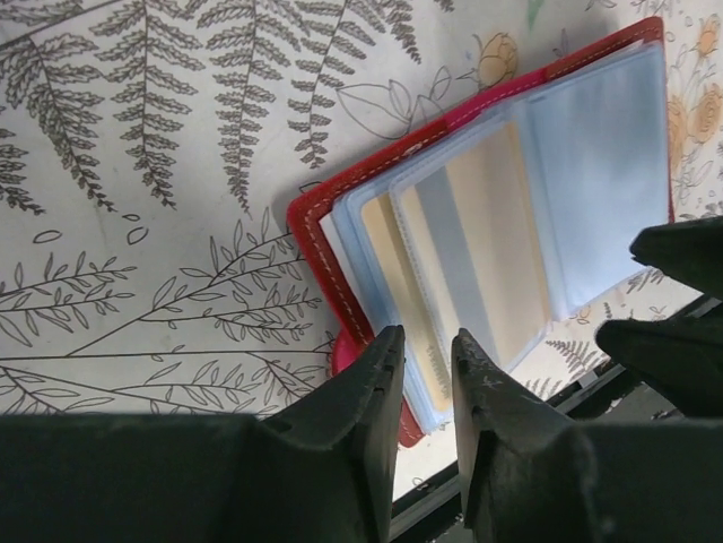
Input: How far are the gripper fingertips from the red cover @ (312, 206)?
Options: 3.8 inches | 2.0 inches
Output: 2.0 inches
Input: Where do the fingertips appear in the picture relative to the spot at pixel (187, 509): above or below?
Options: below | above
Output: above
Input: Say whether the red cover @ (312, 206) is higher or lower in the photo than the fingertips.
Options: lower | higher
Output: higher
